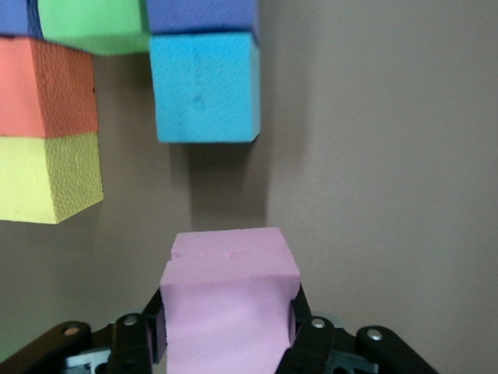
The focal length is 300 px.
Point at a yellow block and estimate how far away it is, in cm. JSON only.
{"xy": [50, 181], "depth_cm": 20.2}
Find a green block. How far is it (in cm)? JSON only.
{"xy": [106, 27], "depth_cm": 17.0}
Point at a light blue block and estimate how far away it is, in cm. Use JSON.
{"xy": [205, 73], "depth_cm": 17.3}
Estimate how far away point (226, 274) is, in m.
0.132
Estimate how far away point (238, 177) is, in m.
0.245
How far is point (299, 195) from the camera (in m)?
0.245
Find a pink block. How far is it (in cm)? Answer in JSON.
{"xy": [230, 282], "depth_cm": 12.8}
